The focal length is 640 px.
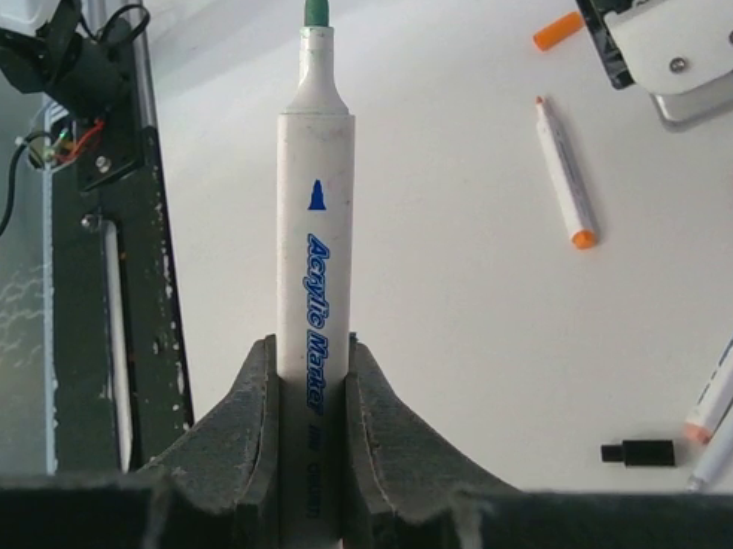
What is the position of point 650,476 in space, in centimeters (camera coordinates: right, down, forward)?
(14.0, 10.1, 32.6)

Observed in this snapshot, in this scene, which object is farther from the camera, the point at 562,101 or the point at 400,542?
the point at 562,101

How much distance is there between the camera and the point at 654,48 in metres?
0.240

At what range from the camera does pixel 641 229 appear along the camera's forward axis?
1.234 ft

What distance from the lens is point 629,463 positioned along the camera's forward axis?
325mm

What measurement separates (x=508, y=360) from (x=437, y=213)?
111 millimetres

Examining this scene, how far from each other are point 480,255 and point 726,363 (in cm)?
14.5

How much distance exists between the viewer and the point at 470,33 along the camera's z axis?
47.7 centimetres

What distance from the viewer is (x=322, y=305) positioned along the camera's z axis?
0.112m

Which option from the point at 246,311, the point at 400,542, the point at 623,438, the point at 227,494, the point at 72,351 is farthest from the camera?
the point at 72,351

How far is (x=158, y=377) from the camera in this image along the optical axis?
463mm

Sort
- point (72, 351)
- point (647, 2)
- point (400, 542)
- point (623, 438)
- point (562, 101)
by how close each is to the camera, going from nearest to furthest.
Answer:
point (400, 542) < point (647, 2) < point (623, 438) < point (562, 101) < point (72, 351)

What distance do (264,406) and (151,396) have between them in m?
0.387

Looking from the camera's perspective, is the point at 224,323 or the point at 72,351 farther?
the point at 72,351

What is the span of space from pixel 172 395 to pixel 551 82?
1.111ft

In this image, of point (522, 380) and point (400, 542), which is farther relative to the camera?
point (522, 380)

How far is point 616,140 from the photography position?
403 mm

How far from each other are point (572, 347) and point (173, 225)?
32.3 centimetres

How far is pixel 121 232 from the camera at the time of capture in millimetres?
536

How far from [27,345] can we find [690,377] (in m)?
0.489

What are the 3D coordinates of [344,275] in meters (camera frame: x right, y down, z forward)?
(-0.004, 0.000, 0.114)

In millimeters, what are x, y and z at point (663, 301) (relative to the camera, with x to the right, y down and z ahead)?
(159, 15, 357)

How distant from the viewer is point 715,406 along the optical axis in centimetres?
32.2
